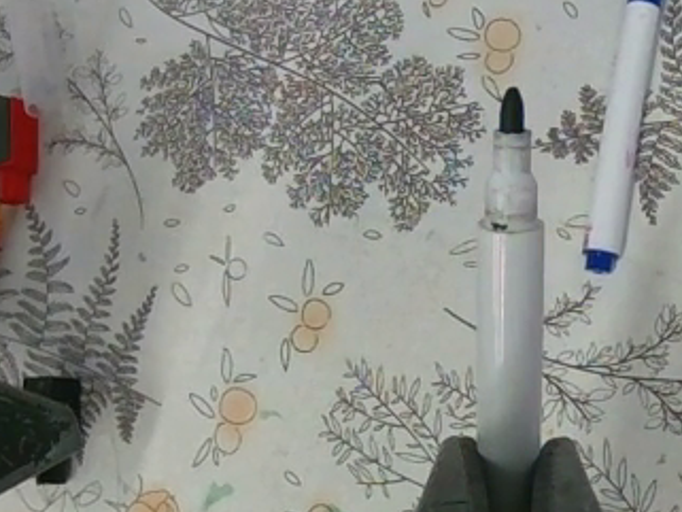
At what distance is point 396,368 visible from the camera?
258 millimetres

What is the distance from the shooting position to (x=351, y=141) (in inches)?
11.01

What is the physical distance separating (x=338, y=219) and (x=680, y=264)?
0.101 meters

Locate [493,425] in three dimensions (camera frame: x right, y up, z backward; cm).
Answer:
(2.1, -2.3, -12.4)

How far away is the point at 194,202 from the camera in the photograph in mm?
303

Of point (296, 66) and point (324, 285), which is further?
point (296, 66)

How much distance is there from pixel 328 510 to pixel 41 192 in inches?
5.96

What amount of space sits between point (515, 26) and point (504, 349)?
0.533ft

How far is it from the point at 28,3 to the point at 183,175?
93 millimetres

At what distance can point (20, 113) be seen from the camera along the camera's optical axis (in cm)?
33.3

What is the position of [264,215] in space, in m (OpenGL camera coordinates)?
(-0.022, 0.012, -0.289)

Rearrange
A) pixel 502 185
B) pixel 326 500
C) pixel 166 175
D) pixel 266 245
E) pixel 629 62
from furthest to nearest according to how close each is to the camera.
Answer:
pixel 166 175 → pixel 266 245 → pixel 326 500 → pixel 629 62 → pixel 502 185

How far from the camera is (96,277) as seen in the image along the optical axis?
31.5cm

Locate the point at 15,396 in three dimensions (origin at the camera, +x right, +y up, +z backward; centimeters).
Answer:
(-8.1, -3.6, -25.1)

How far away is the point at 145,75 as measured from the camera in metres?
0.322

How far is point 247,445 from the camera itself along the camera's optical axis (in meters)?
0.276

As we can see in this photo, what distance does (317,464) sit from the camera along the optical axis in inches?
10.38

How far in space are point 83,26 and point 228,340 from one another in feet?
0.414

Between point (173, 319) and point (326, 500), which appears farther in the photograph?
point (173, 319)

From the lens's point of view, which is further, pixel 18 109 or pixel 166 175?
pixel 18 109

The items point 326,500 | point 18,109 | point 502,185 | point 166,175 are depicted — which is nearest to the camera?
point 502,185

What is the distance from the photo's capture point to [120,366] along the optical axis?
30.4 cm

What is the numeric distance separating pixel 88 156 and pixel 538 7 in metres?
0.157
